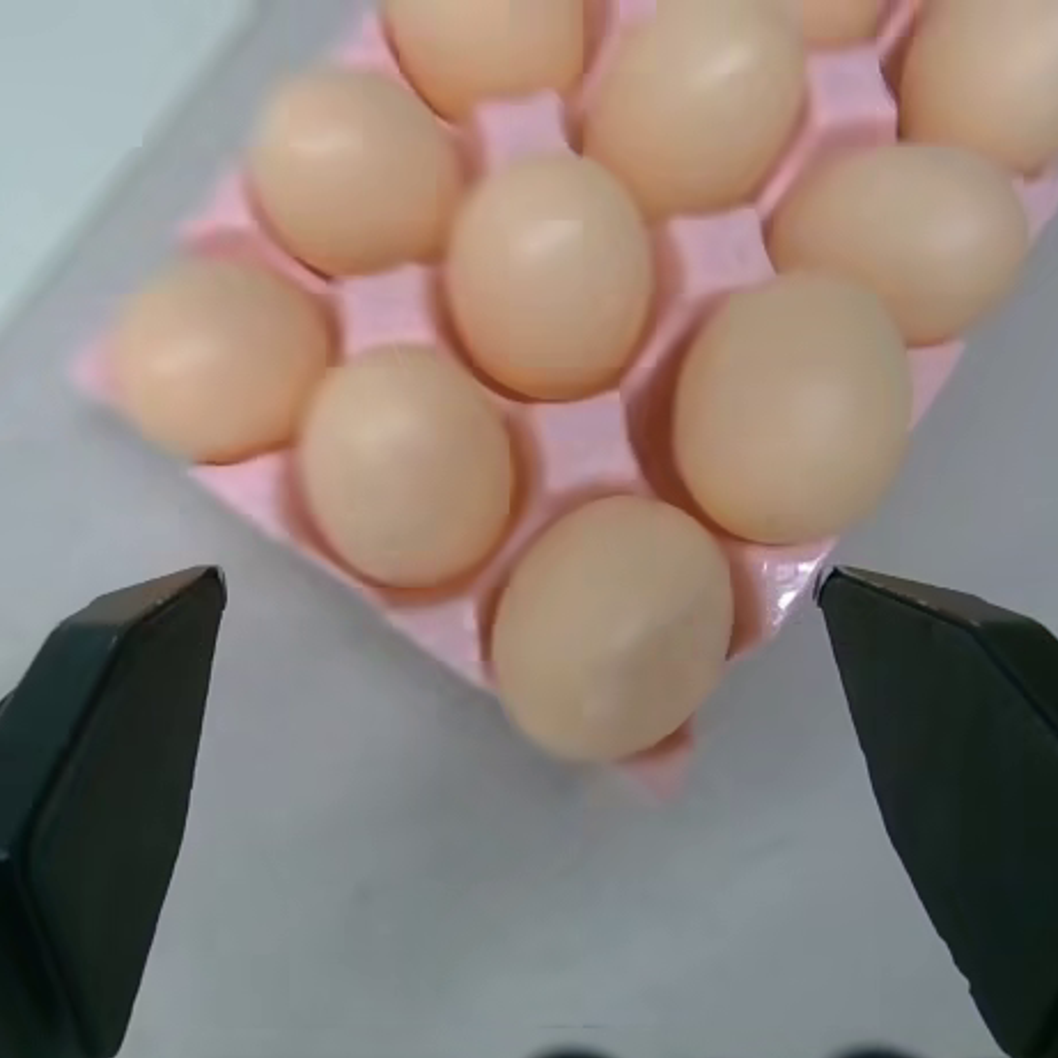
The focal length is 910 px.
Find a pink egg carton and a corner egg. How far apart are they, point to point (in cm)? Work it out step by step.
Pink egg carton: pixel (602, 446), depth ≈ 15.3 cm
Corner egg: pixel (356, 182), depth ≈ 15.9 cm
Difference in the image plane ≈ 6.3 cm
Depth difference = 15.9 - 15.3 = 0.6 cm
Distance = √(difference in the image plane² + depth difference²) = √(6.3² + 0.6²) = 6.3 cm
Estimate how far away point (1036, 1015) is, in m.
0.068
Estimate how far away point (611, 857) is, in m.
0.158
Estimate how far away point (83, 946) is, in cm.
6.6
